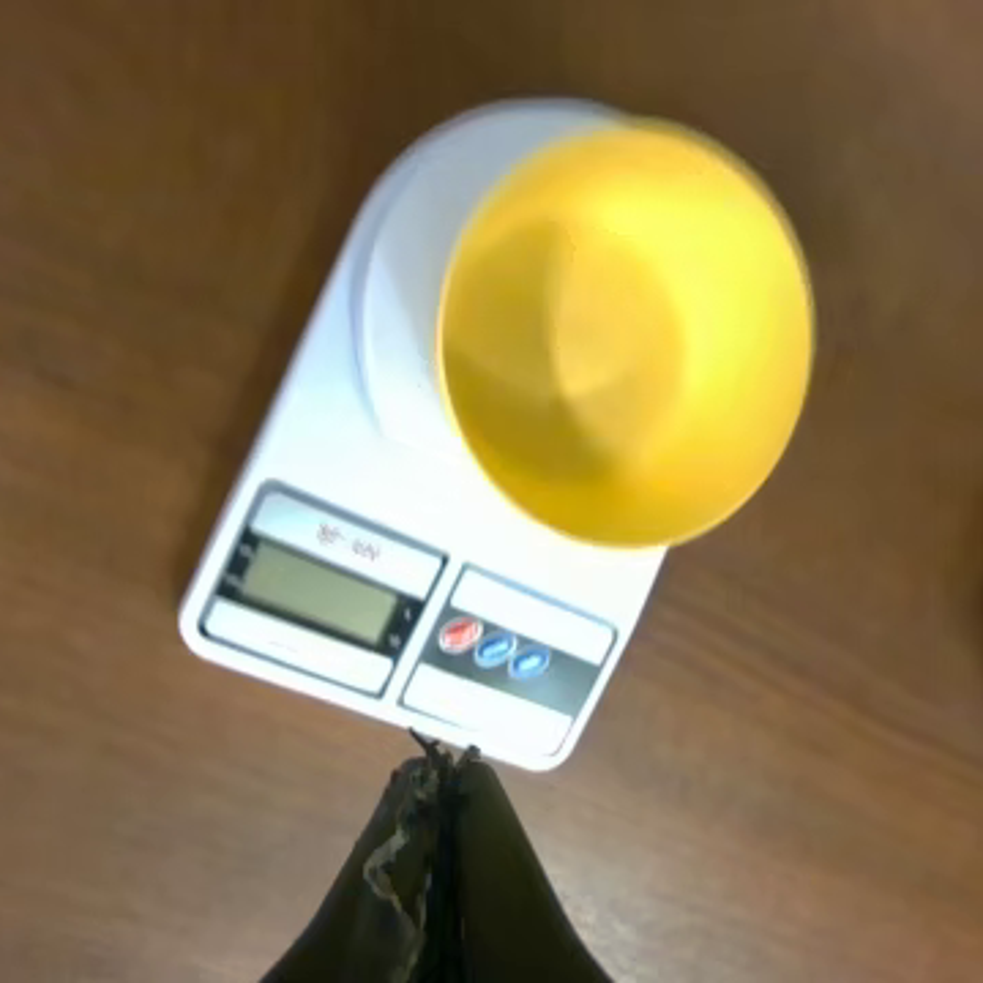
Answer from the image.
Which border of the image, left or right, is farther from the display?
right
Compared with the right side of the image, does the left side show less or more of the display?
more
